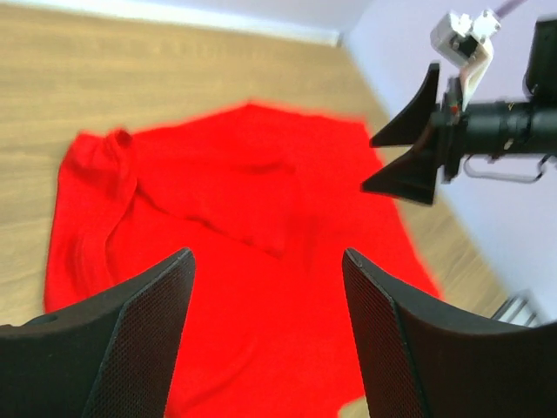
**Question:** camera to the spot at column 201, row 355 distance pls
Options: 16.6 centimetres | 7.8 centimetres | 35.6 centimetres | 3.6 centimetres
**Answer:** 35.6 centimetres

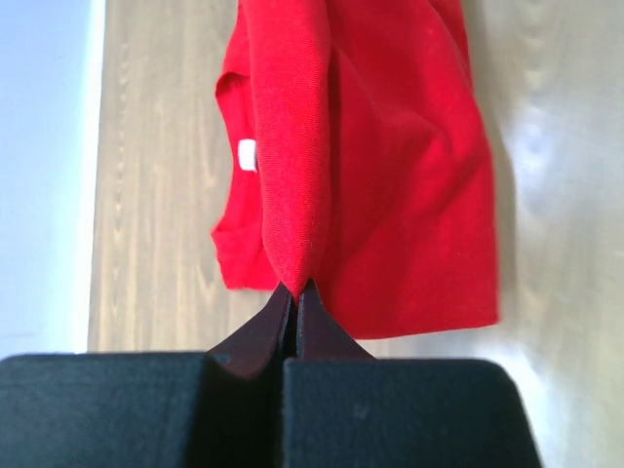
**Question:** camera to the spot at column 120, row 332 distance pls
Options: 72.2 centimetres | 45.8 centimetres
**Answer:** 45.8 centimetres

